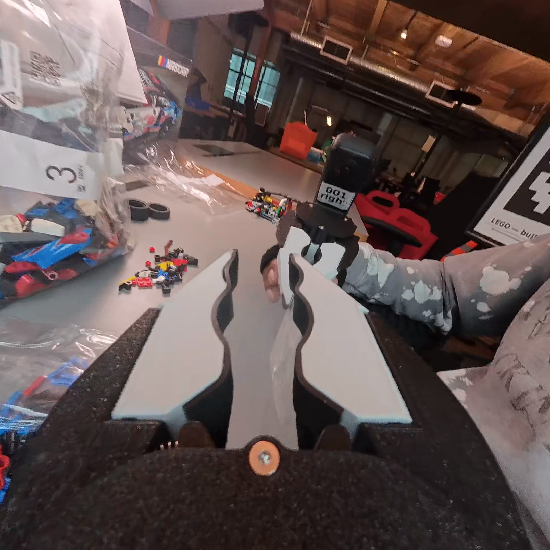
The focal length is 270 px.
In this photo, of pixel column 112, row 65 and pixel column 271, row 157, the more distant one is pixel column 271, row 157.
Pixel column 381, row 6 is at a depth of 184.9 in.
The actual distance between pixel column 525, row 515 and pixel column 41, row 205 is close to 18.7 in.
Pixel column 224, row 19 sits 177.0 in from the camera.
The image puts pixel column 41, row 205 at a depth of 9.5 in.
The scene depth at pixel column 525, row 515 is 8.3 in.
